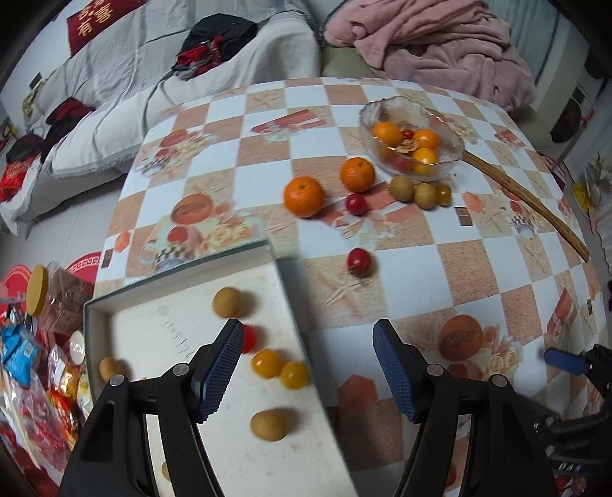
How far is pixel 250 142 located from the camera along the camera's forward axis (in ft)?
0.903

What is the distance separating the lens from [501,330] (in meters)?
0.170

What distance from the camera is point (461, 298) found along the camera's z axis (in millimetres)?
186

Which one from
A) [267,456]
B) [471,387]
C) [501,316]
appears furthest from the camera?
[501,316]

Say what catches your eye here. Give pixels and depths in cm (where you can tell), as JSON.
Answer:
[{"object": "white tray", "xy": [270, 303], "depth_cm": 19.0}, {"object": "red tomato", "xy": [358, 260], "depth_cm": 18.7}, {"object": "jar", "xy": [49, 301]}]

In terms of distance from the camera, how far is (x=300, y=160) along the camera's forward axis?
25.7 centimetres

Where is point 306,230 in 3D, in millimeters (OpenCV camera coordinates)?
(-2, -29, 220)

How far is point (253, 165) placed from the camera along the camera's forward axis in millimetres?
257

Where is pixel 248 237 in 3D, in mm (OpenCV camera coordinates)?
(-56, -22, 218)

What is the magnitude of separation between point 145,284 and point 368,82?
0.454m

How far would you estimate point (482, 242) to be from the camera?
0.208 meters

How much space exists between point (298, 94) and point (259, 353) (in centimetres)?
37.3

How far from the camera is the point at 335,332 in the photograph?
181 mm

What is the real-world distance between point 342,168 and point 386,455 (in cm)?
26.8

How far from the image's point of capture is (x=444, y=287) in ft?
0.629

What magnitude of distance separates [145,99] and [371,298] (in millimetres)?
1009

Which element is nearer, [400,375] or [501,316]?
[400,375]
